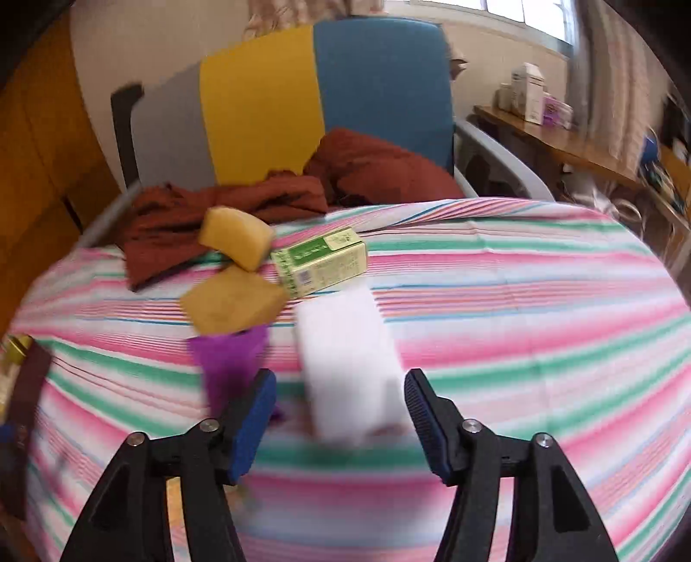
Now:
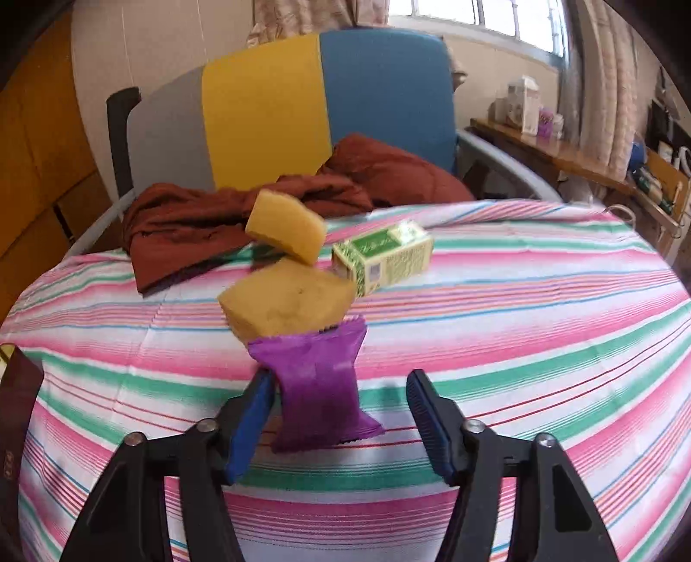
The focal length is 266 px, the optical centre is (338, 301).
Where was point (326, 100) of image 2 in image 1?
[320, 92]
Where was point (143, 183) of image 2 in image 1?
[149, 176]
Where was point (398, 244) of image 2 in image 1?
[329, 251]
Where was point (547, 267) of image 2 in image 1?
[504, 270]
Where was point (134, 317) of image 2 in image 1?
[128, 311]
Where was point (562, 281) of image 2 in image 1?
[518, 286]
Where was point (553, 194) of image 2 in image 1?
[545, 188]
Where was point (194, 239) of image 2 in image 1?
[175, 243]
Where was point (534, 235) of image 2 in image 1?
[500, 234]
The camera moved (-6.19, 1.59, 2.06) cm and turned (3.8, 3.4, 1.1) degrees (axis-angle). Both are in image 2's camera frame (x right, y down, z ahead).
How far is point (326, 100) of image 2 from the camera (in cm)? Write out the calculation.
Match in image 1: (320, 92)
Lens distortion: too large to triangulate
Depth by eye ≈ 58.0 cm
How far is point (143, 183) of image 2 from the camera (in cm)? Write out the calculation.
Match in image 1: (149, 176)
Lens distortion: too large to triangulate
Depth by eye ≈ 71.0 cm
